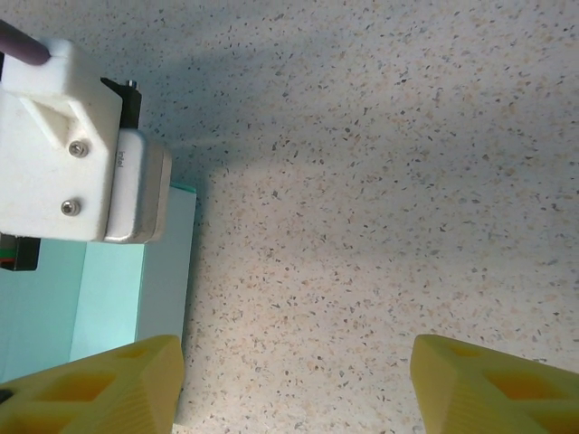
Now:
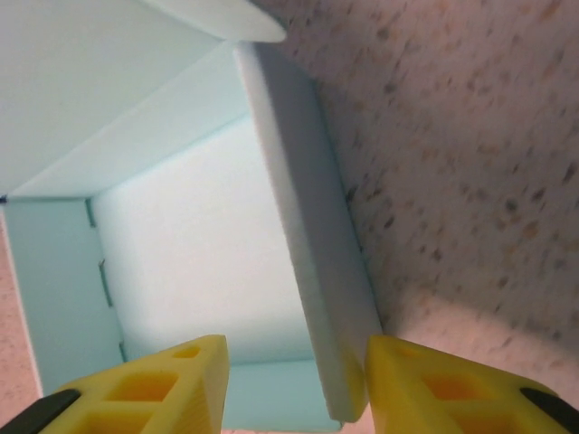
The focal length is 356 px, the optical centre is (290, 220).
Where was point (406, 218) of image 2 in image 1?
[303, 149]
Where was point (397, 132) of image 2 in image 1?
[292, 112]
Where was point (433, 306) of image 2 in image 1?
[325, 187]
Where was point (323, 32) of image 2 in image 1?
[249, 77]
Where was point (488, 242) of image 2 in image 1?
[342, 148]
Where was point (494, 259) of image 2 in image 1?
[346, 155]
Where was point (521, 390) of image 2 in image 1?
on the gripper
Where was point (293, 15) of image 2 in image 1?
[233, 72]
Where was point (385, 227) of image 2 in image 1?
[294, 157]
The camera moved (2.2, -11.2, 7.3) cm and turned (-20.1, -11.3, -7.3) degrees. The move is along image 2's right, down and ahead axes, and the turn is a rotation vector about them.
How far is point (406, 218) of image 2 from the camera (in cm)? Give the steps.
In image 1: (303, 149)
Lens distortion: small
Without the rotation = (303, 149) rotated by (20.1, 11.3, 7.3) degrees = (403, 6)
Shift in y = 6 - 218 = -212 px
Pixels from centre = 6 - 220 = -214 px
Depth = (focal length * move down - pixels from centre * move ahead) / shift = (356 * (-11.2) - (-214) * 7.3) / (-212) = (-3987.2 - (-1562.2)) / (-212) = -2425 / (-212) = 11.4 cm
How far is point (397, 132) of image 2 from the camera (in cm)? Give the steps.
In image 1: (292, 112)
Lens distortion: small
Without the rotation = (292, 112) rotated by (20.1, 11.3, 7.3) degrees = (398, -47)
Shift in y = -47 - 132 = -179 px
Pixels from centre = -47 - 220 = -267 px
Depth = (focal length * move down - pixels from centre * move ahead) / shift = (356 * (-11.2) - (-267) * 7.3) / (-179) = (-3987.2 - (-1949.1)) / (-179) = -2038.1 / (-179) = 11.4 cm
